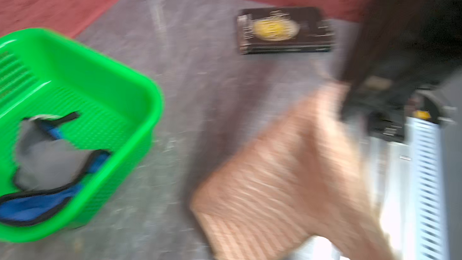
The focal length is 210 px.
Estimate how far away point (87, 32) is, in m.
0.56
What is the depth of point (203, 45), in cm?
52.6
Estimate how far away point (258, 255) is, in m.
0.26
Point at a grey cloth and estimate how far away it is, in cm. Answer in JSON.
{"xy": [51, 162], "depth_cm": 28.8}
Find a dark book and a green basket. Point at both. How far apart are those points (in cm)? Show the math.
Dark book: at (272, 29), depth ≈ 51.7 cm
Green basket: at (34, 74), depth ≈ 45.4 cm
Offset in the image plane ≈ 54.1 cm
Depth offset = 51.7 - 45.4 = 6.3 cm
Total distance = √(offset in the image plane² + depth offset²) = √(54.1² + 6.3²) = 54.5 cm
